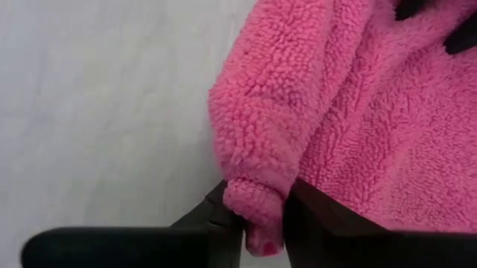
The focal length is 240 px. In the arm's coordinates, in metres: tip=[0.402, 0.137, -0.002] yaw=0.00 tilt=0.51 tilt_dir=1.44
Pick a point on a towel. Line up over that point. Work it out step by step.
Towel: at (257, 171)
Spot straight below the gripper: (260, 175)
Error right in the image ≈ -0.008 m
Error up in the image ≈ 0.002 m
Image right, in the arm's axes = (cos(yaw), sin(yaw)) = (cos(0.00), sin(0.00)) = (1.000, 0.000)
Image up, in the arm's axes = (-sin(yaw), cos(yaw)) = (0.000, 1.000)
Move = error right * image right + error up * image up = -0.008 * (1.000, 0.000) + 0.002 * (0.000, 1.000) = (-0.008, 0.002) m
Target = tip + move = (0.402, 0.137) + (-0.008, 0.002) = (0.394, 0.139) m
Length of the move = sqrt((-0.008)^2 + 0.002^2) = 0.008 m
Lined up already (within 0.02 m)? 0.008 < 0.02, so yes
